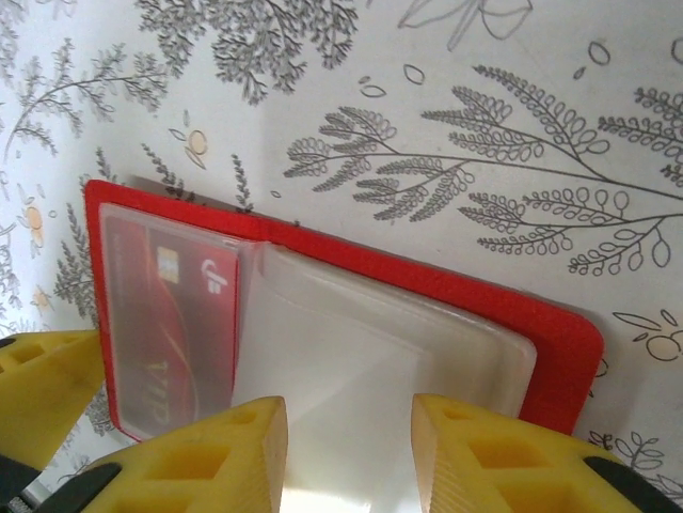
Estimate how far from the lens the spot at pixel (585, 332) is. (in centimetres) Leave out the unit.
8.2
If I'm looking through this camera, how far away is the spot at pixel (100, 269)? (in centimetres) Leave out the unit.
14.9
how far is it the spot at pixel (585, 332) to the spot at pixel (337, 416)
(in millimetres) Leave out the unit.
64
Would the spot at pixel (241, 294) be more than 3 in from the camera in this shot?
Yes.
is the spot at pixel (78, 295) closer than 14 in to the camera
Yes.
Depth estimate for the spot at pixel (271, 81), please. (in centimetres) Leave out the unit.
11.0
